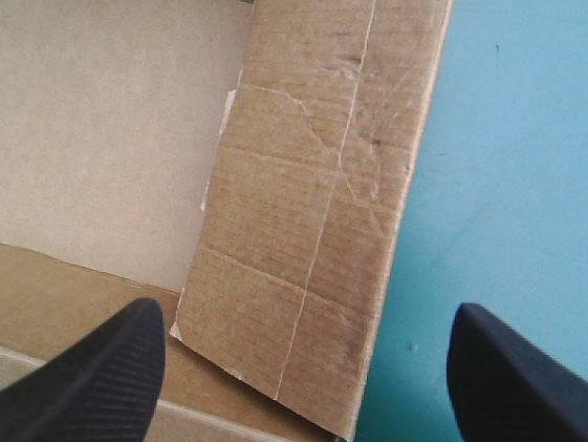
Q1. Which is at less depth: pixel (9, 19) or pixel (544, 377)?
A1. pixel (544, 377)

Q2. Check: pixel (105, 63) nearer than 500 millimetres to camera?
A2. yes

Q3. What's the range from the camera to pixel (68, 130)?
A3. 308 millimetres

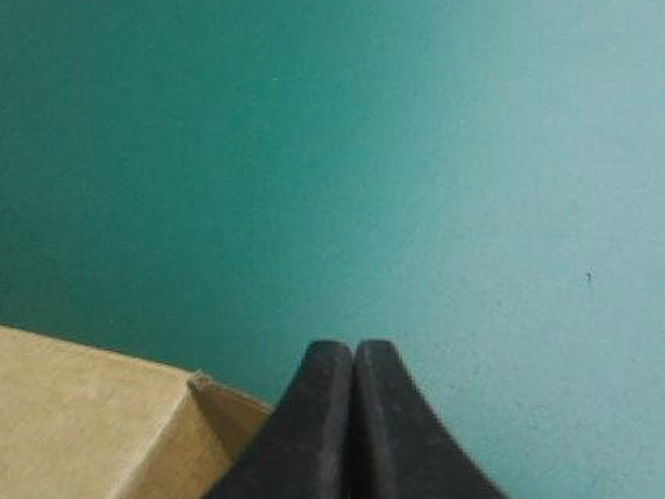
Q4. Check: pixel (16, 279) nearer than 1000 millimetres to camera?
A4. yes

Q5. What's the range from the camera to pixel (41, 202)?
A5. 439 millimetres

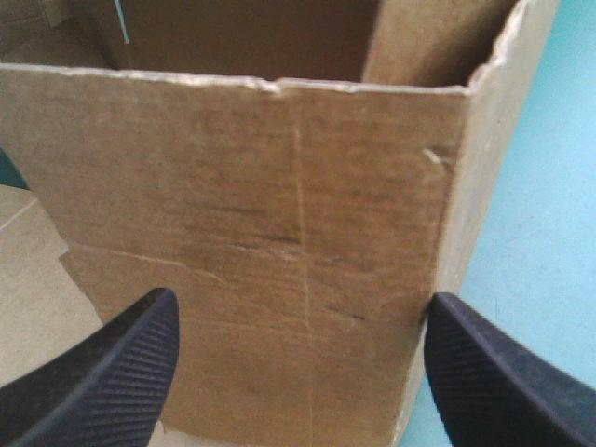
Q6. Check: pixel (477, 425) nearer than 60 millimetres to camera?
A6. no

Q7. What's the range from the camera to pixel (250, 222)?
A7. 115 millimetres

